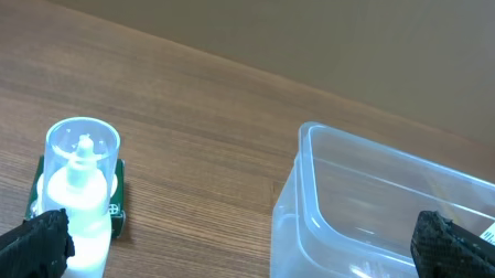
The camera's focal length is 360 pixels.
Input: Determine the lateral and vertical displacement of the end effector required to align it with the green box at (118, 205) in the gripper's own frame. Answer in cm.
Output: left: 9.1, down: 11.3
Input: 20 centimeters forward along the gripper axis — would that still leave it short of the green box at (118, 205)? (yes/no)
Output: no
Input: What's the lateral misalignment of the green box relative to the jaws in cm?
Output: left: 9.1
